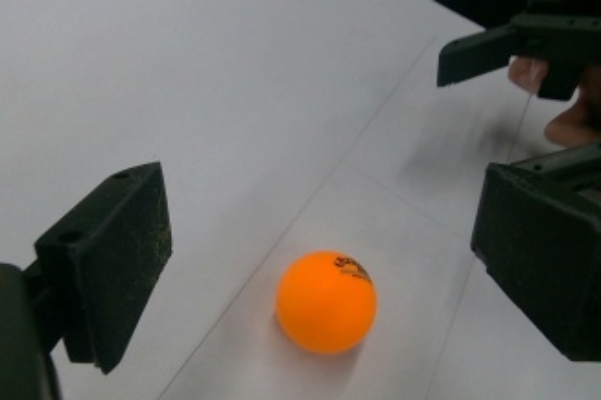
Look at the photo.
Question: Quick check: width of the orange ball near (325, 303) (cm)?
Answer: 3.7

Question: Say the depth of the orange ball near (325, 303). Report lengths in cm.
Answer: 14.3

